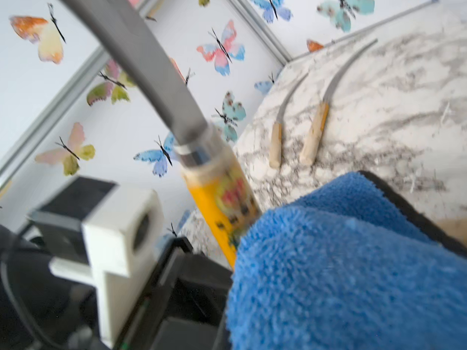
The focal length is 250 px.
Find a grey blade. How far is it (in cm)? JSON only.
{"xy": [356, 55], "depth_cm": 50.4}
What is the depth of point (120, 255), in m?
0.11
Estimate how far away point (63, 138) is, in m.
0.59
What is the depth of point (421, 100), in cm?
32.9
